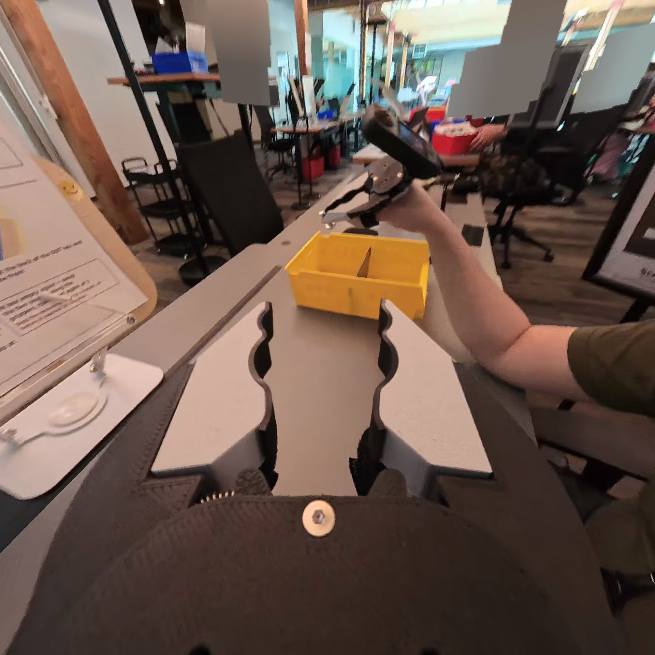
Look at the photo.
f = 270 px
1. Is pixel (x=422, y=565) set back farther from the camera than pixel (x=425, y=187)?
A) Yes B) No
B
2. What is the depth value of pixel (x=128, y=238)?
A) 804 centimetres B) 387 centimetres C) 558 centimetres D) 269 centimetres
D
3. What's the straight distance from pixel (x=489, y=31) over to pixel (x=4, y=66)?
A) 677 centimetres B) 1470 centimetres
A
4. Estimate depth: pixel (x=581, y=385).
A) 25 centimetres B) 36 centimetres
B
